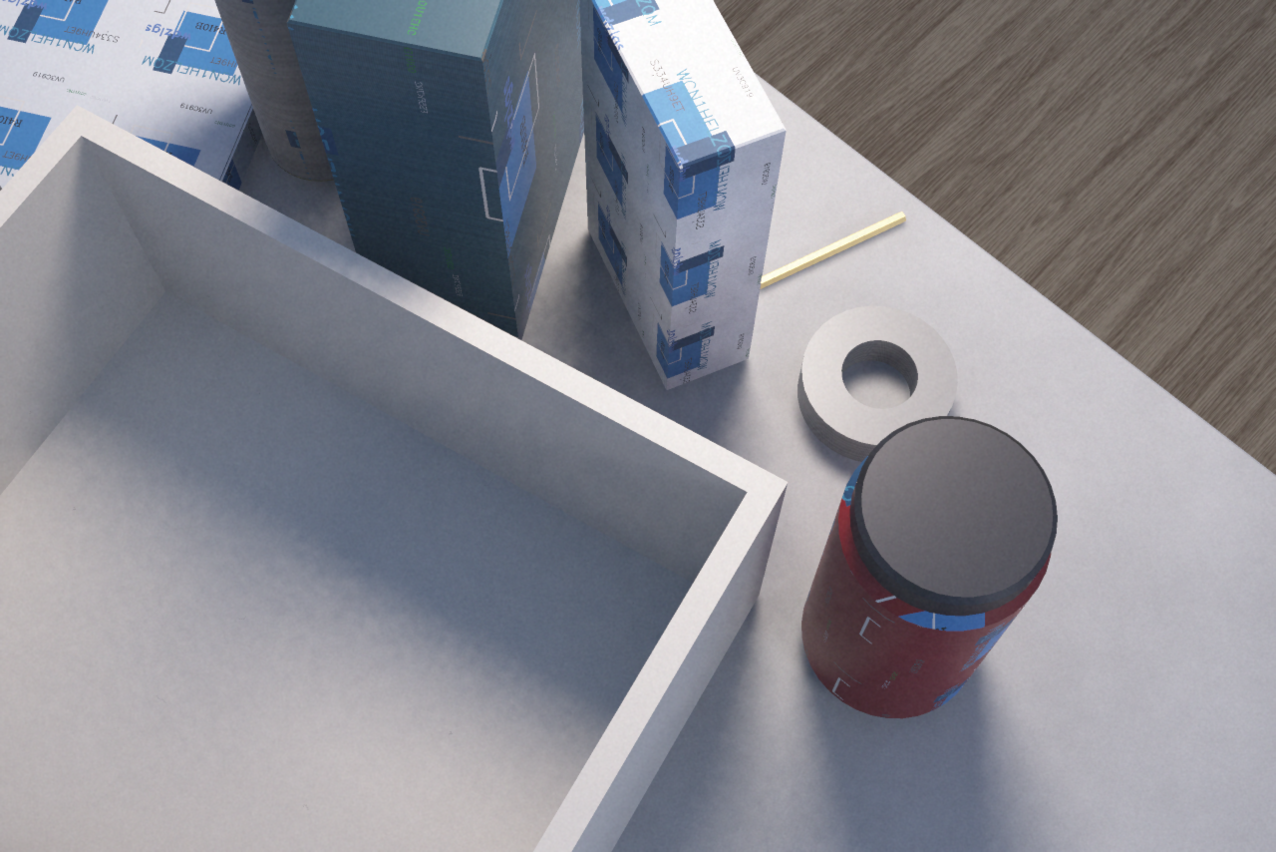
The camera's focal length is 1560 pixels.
- pixel <14, 87> depth estimate: 70.3 cm.
- range to the box at <678, 177>: 51.9 cm.
- the jar at <927, 565> z-depth: 48.6 cm.
